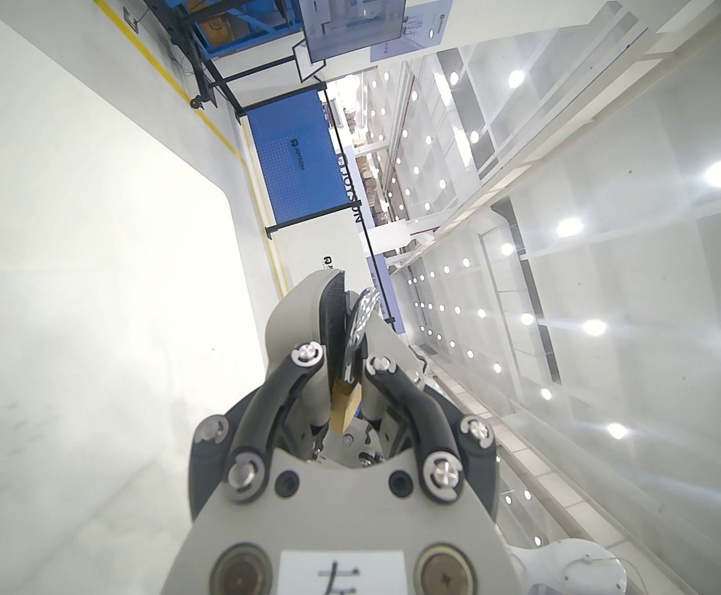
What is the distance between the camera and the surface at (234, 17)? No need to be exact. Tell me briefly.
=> 229 cm or so.
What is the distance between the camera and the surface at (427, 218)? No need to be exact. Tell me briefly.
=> 613 cm or so.
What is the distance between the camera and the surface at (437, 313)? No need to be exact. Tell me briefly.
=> 719 cm or so.
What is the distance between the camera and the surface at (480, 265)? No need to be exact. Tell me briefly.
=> 575 cm or so.
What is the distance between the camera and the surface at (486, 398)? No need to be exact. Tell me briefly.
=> 645 cm or so.
